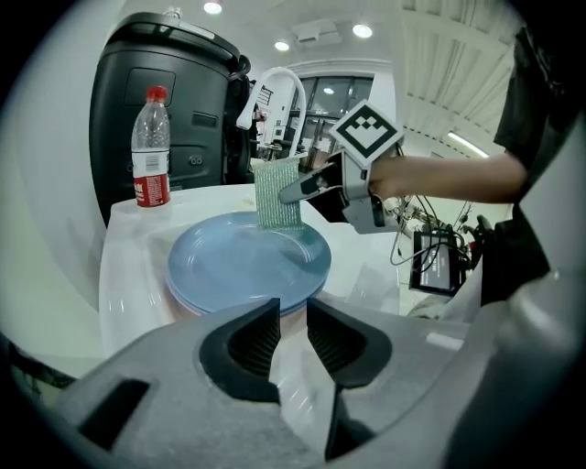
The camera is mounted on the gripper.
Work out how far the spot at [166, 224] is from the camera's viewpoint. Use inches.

7.9 in

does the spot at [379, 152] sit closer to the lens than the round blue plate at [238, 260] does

Yep

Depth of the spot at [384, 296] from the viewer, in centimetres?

21.0 cm

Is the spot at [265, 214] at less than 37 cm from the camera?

Yep

